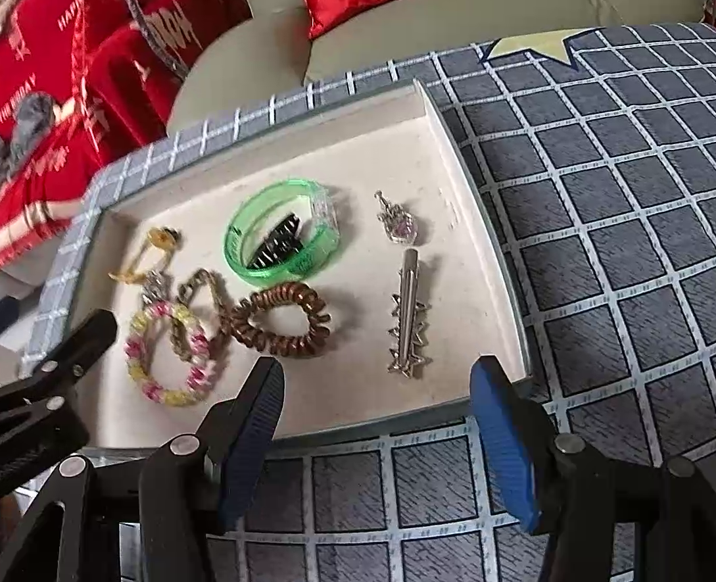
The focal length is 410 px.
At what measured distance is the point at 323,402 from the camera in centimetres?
19.0

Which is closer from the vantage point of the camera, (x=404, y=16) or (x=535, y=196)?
(x=535, y=196)

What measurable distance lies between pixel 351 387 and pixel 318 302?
0.043 m

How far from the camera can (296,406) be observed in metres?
0.193

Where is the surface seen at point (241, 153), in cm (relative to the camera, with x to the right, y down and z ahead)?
(-8.8, -10.1, 28.2)

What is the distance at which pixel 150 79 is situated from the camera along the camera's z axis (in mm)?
663

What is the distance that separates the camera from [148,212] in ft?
1.031

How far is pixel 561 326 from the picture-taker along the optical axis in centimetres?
17.0

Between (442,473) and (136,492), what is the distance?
12.6cm

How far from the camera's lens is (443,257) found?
0.208 metres

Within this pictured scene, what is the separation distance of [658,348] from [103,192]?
1.680 ft

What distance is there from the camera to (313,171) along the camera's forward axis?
274mm

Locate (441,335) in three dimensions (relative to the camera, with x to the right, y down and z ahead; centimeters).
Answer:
(3.9, 2.1, 18.8)

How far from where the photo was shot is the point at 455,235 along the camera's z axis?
0.695 ft

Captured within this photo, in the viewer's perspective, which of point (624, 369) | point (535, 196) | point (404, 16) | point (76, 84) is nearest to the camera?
point (624, 369)

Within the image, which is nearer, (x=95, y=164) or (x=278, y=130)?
(x=278, y=130)

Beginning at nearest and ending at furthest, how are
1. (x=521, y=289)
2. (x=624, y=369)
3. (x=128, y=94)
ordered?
1. (x=624, y=369)
2. (x=521, y=289)
3. (x=128, y=94)

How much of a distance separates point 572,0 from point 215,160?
23.08 inches

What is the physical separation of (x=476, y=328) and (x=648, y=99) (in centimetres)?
22.1

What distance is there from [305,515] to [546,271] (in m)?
0.165

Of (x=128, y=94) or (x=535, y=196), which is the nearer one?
(x=535, y=196)

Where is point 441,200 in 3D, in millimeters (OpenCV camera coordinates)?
(48, -52, 227)

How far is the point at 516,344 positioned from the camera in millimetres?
158
